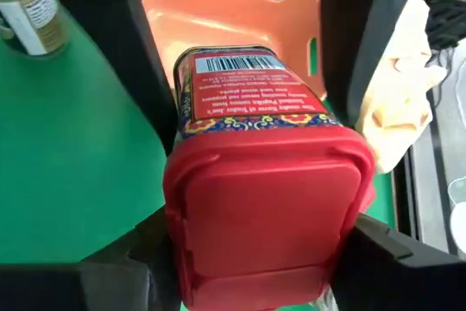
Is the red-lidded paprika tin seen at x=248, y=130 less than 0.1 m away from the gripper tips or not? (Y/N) Y
